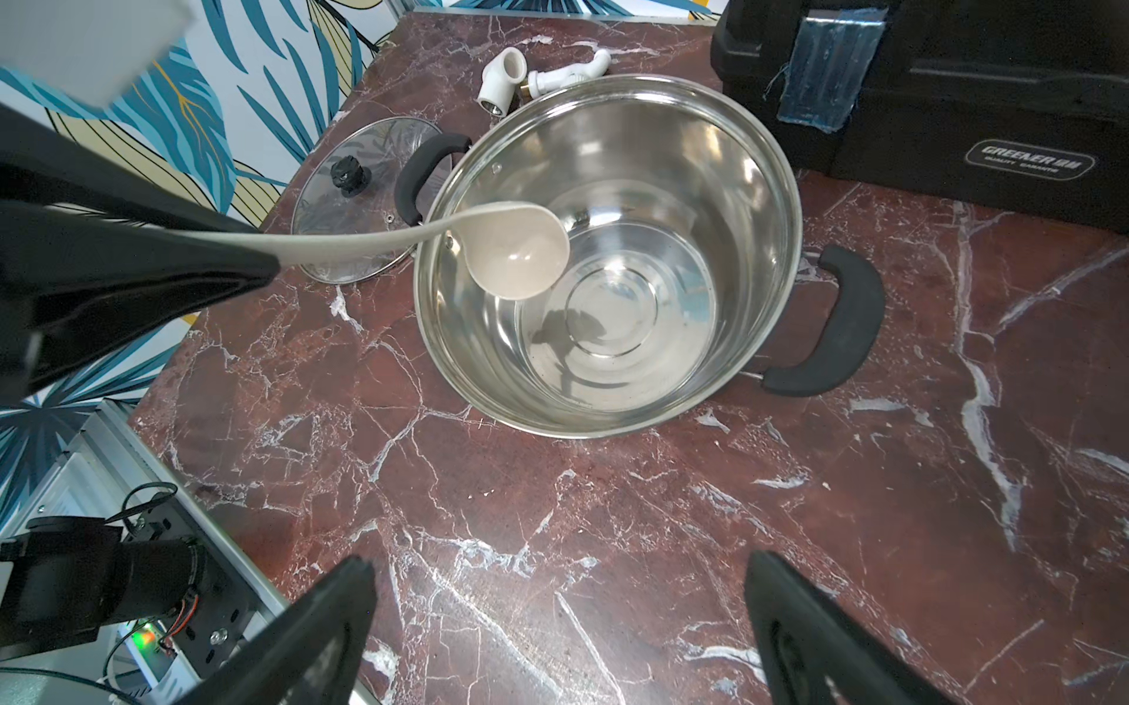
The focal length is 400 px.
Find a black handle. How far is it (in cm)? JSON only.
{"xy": [852, 326], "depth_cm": 19.6}
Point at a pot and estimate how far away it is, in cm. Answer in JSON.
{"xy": [660, 172], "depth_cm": 32.7}
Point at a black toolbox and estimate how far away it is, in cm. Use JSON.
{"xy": [989, 118], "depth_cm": 25.0}
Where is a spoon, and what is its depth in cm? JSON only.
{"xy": [511, 236], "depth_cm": 31.5}
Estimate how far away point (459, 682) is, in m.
0.31
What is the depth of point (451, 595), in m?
0.33
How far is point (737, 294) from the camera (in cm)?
29.6
